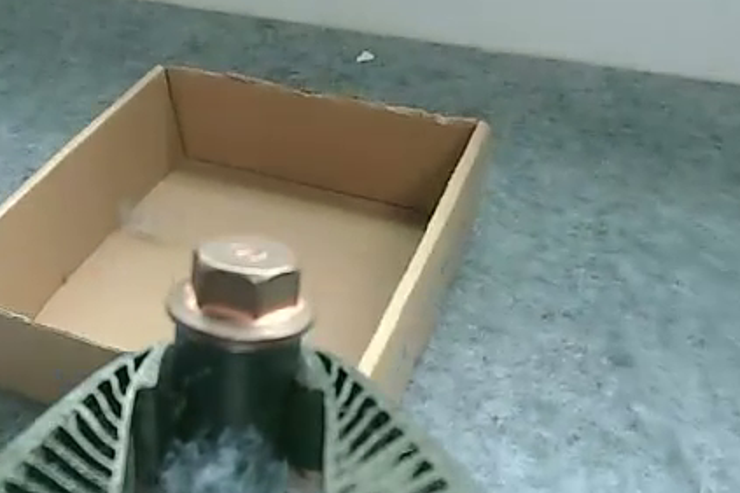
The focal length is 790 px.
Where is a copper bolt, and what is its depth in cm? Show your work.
Location: (242, 294)
Edge pixels: (169, 296), (300, 286)
Span in pixels = √((300 − 169)² + (296 − 286)²) = 131 px
True span ≈ 1.9 cm
Distance from the camera = focal length × true span ÷ span in pixels = 790 × 1.9 ÷ 131 = 11.5 cm
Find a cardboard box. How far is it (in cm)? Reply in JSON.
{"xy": [55, 285], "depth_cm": 31.9}
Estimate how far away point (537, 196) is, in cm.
35.3
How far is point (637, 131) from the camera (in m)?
0.386
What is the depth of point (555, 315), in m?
0.299
